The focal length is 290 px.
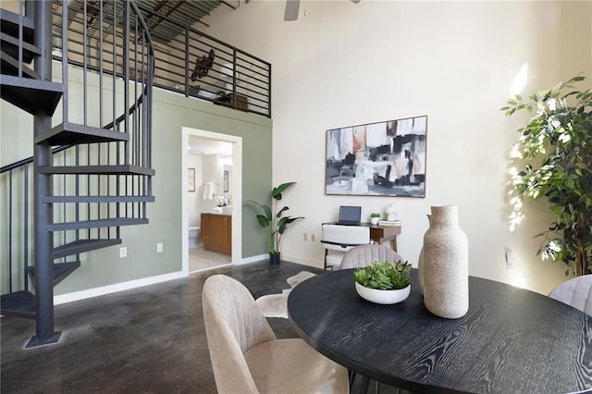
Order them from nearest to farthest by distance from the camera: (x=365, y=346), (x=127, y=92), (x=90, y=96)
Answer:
(x=365, y=346), (x=127, y=92), (x=90, y=96)

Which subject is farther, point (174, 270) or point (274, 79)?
point (274, 79)

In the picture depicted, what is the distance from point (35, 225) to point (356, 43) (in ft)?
13.7

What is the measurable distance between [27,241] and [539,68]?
207 inches

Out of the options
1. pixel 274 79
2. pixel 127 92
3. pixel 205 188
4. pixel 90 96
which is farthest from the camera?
pixel 205 188

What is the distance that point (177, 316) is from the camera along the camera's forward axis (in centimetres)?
271

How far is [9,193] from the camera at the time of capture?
2711mm

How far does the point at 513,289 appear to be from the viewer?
1356mm

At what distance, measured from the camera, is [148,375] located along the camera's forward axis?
184 centimetres

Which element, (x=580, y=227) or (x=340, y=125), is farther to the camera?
(x=340, y=125)

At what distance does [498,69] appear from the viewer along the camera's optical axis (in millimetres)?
3055

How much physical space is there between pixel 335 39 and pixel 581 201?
11.7 ft

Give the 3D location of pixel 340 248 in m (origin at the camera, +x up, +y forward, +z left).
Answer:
(-0.64, 3.59, -0.56)

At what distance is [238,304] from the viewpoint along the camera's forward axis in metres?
1.26

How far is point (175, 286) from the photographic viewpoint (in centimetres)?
355

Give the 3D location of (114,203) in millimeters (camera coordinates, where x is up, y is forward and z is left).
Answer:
(-81, 3361, 2122)

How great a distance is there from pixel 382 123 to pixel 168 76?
653 cm

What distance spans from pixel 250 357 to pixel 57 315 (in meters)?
2.52

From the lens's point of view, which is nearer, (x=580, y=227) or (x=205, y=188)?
(x=580, y=227)

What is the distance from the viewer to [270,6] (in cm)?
523

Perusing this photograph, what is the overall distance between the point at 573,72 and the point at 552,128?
34.0 inches

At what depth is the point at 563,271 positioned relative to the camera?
2.77 meters

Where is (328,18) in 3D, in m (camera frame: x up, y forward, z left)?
(2.73, 4.39, -0.50)
